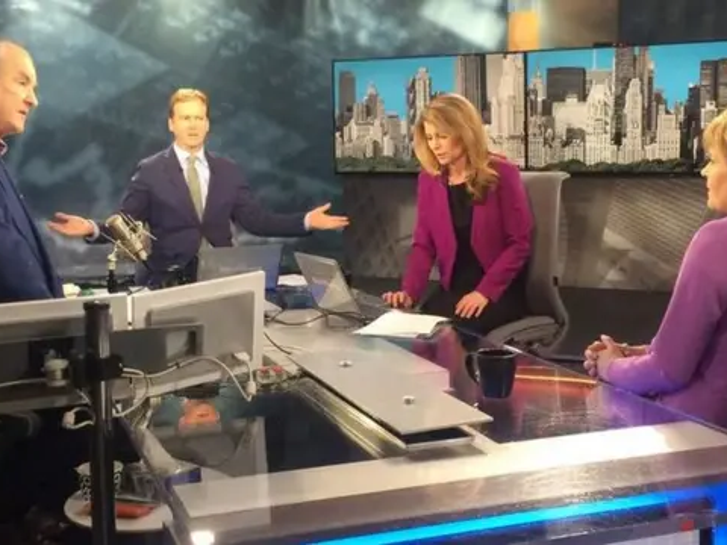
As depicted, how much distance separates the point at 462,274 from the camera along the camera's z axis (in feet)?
12.1

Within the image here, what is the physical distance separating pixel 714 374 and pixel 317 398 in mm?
852

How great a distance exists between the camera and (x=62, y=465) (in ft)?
8.11

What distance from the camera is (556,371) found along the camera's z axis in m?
2.32

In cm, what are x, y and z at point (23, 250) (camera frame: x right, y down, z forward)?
(-93, -6, 272)

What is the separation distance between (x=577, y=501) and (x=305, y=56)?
6010 millimetres

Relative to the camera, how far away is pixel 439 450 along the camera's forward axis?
1.68m

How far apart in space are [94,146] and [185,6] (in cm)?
114

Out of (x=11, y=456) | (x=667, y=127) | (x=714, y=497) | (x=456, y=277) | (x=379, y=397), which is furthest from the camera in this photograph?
(x=667, y=127)

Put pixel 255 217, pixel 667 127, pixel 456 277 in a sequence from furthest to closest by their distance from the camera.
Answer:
pixel 667 127 → pixel 255 217 → pixel 456 277

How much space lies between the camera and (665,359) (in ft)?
7.07

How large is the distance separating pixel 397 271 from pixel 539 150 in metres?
1.35

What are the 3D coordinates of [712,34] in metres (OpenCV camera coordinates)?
(2.40, -1.64, 6.88)

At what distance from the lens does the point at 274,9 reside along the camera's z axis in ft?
23.1

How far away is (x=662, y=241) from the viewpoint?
6.40m

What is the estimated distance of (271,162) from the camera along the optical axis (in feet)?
23.8

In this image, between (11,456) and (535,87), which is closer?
(11,456)

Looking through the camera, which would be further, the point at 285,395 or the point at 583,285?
the point at 583,285

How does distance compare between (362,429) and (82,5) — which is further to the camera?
(82,5)

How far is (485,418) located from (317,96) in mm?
5757

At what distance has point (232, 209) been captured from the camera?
446 cm

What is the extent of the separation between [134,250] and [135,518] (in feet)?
5.46

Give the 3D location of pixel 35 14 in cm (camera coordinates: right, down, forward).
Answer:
(-213, -167, 641)
